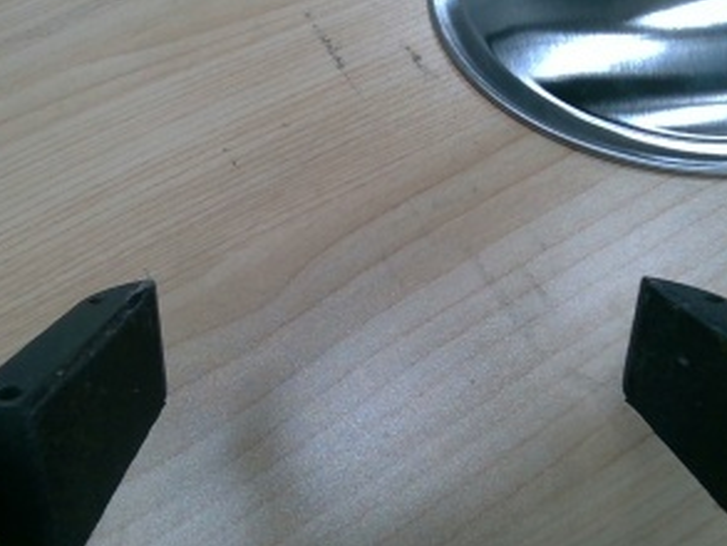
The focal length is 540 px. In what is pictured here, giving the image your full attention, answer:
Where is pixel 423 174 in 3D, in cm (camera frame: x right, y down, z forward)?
(1.6, -2.7, 14.8)

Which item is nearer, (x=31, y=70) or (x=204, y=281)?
(x=204, y=281)

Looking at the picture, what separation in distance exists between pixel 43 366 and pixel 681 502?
118mm

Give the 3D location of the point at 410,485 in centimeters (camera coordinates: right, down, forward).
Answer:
(1.0, 4.5, 11.6)

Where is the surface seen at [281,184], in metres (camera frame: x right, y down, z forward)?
(-0.023, -0.025, 0.151)

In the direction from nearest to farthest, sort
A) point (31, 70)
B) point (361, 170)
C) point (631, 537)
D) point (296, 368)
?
point (631, 537), point (296, 368), point (361, 170), point (31, 70)

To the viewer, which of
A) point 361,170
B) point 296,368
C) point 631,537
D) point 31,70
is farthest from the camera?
point 31,70

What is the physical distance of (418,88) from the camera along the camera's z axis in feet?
0.527

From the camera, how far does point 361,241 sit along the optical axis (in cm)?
14.1

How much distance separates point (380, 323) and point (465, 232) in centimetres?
3.3

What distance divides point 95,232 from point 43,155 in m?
0.038

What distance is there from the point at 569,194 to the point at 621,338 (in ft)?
0.128

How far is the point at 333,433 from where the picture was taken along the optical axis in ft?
0.399

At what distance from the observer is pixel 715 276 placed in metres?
0.129

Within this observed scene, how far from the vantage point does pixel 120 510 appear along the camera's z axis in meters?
0.118

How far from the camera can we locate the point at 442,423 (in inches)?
4.74

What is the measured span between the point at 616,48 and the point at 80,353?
0.508 ft

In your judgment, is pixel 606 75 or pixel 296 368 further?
pixel 606 75

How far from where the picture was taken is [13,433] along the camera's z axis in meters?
0.059

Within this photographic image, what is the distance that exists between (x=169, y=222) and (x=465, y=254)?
0.268 ft

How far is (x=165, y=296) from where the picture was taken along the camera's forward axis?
0.459 feet

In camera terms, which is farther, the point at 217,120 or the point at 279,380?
the point at 217,120

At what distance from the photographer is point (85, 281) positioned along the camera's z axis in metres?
0.144
